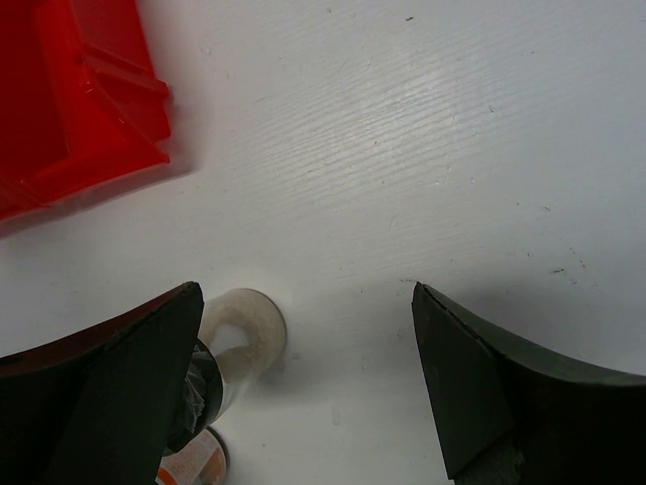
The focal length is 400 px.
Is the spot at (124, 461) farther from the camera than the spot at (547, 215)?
Nope.
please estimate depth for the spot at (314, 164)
Roughly 26.4 centimetres.
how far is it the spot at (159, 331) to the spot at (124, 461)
Roughly 3.2 centimetres.
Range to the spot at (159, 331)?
Roughly 10.8 centimetres.
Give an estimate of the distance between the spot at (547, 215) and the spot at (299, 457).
Roughly 24.1 centimetres.
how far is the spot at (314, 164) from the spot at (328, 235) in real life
Roughly 4.9 centimetres.
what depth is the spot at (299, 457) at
Roughly 29.8 centimetres.
